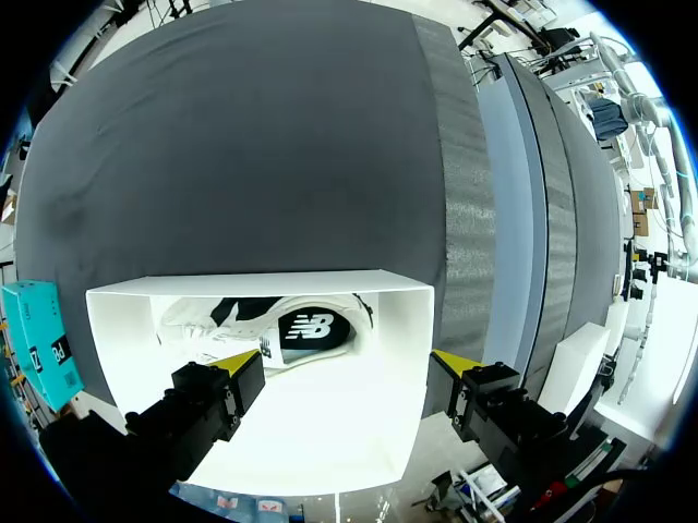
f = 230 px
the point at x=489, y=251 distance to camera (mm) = 375
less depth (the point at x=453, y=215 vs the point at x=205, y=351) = point at x=205, y=351
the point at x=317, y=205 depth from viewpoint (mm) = 306
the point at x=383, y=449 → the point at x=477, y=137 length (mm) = 602
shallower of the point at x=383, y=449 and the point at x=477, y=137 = point at x=383, y=449
